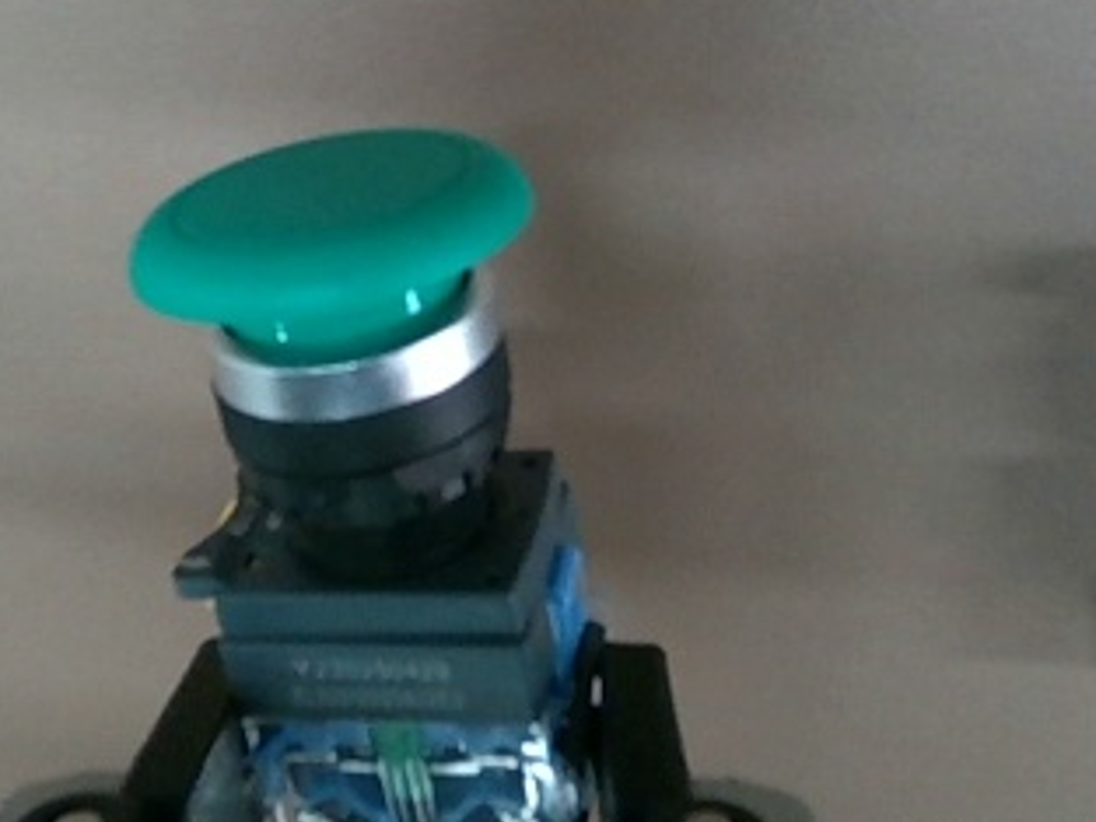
Input: how wide would u say the green-capped button is
Options: 0.01 m | 0.02 m | 0.04 m
Output: 0.04 m
